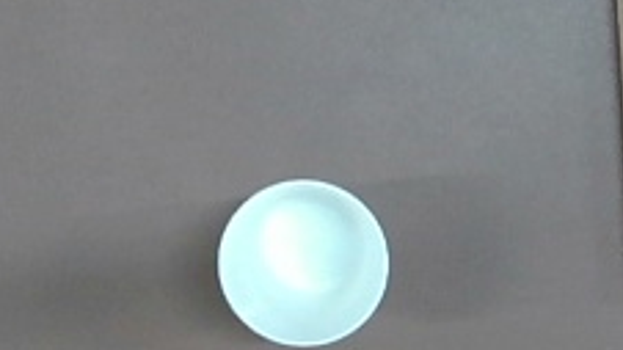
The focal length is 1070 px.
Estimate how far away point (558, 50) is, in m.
0.546
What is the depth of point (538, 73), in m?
0.548
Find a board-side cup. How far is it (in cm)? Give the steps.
Location: (307, 265)
Opposite edges: (216, 263), (387, 263)
Apparent size = 387 - 216 = 171 px
Actual size: about 7.9 cm
Distance = focal length * actual size / apparent size = 1070 * 7.9 / 171 = 49.4 cm
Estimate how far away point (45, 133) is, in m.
0.559
